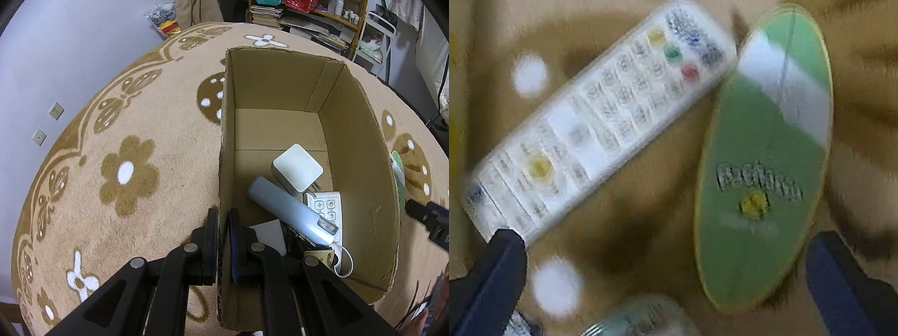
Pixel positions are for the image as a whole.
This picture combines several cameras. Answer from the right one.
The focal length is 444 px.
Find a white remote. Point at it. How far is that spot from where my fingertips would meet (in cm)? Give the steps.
Where the fingertips would meet: pixel (667, 241), depth ~ 12.9 cm
White remote: pixel (600, 119), depth ~ 19.4 cm
Forward = object depth - fingertip depth = 19.4 - 12.9 = 6.5 cm
Right of the fingertips ~ -2.9 cm
Down from the fingertips ~ -3.6 cm
Straight-line distance = sqrt(forward**2 + right**2 + down**2) = sqrt(6.5**2 + (-2.9)**2 + (-3.6)**2) = 8.0 cm
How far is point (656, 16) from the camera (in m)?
0.20
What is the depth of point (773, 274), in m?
0.18
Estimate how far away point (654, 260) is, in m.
0.19
